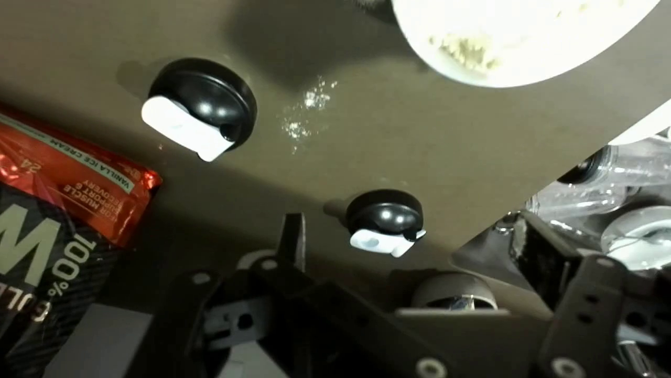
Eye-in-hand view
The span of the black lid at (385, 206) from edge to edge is 3.9in.
